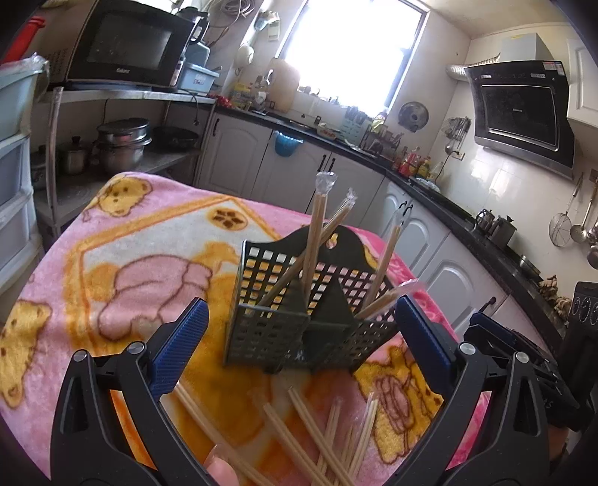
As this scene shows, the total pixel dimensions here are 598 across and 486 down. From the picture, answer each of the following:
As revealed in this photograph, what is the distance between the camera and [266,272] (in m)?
0.243

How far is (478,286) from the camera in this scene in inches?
22.07

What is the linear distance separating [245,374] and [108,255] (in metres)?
0.260

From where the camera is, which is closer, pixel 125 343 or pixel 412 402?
pixel 125 343

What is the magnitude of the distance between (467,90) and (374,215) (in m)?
1.628

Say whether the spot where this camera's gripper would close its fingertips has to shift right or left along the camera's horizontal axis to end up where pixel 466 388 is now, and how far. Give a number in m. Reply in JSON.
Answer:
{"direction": "right", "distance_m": 0.051}

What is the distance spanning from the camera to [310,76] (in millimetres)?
1697

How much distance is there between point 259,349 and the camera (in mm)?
207

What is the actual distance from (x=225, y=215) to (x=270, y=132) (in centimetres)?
107.9

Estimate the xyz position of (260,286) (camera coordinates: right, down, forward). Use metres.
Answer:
(-0.043, 0.055, 0.256)

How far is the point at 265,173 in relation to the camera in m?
1.502

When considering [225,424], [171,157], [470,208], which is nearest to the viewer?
[225,424]

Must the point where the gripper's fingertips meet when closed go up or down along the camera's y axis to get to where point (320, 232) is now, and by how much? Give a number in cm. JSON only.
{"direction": "up", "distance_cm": 4.1}

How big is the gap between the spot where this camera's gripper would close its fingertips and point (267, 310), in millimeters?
56

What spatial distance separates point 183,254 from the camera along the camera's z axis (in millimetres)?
333

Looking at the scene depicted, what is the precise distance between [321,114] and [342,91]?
0.324 metres

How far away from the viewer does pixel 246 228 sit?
473 millimetres

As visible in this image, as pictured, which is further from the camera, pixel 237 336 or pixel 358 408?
pixel 358 408

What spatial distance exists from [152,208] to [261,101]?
4.957 ft

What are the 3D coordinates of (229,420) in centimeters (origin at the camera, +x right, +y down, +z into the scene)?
(-6.6, 17.5, 16.3)

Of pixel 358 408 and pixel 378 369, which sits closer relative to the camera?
pixel 358 408

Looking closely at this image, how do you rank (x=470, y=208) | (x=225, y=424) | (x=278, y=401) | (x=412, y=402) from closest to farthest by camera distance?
(x=225, y=424), (x=278, y=401), (x=412, y=402), (x=470, y=208)

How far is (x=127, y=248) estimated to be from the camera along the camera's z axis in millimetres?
287

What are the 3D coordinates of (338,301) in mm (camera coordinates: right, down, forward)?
(43, 67, 238)

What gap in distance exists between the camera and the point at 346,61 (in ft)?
5.313

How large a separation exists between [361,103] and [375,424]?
220.9 cm

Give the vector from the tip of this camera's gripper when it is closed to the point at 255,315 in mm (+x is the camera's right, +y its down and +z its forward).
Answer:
(-34, 27, 47)
